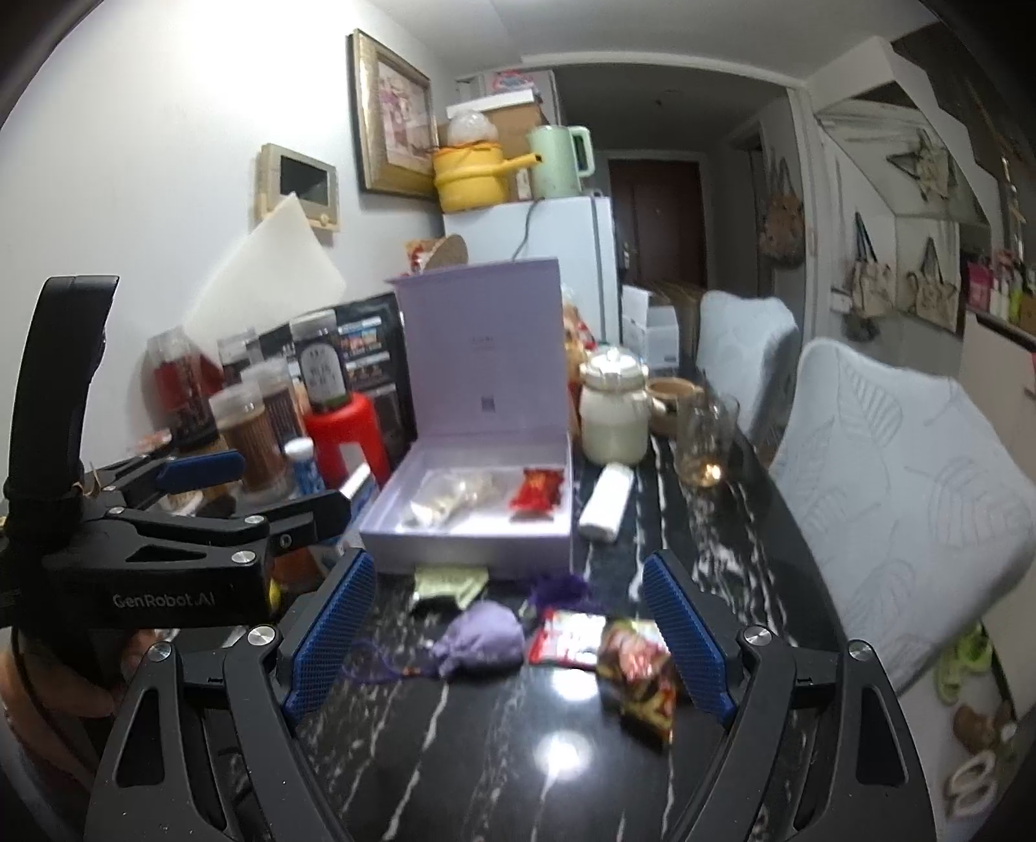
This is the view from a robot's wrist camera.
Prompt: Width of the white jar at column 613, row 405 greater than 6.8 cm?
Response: yep

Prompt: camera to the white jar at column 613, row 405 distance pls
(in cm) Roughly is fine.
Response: around 51 cm

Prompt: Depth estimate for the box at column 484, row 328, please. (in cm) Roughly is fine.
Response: around 52 cm

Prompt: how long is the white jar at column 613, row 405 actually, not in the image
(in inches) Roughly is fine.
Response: around 6 in

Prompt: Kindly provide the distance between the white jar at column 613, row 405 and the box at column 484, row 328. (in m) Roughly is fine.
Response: around 0.20 m

